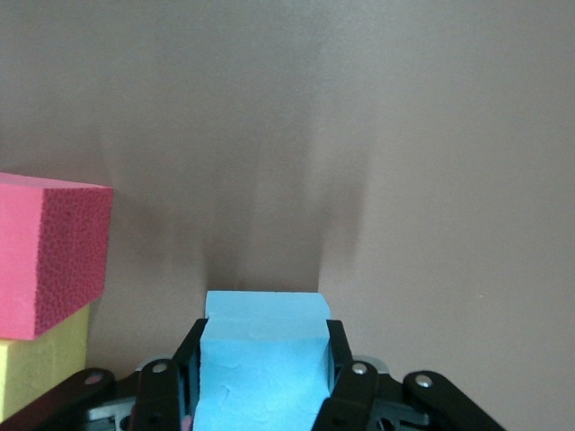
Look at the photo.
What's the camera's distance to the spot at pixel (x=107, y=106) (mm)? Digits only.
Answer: 182
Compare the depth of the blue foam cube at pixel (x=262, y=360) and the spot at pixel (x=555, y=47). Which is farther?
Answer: spot at pixel (x=555, y=47)
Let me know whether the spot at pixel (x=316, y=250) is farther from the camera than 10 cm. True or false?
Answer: True.
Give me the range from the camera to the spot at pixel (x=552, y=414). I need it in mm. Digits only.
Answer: 215
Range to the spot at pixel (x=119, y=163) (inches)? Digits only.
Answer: 7.3
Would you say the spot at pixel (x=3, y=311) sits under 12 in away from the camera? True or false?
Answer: True.
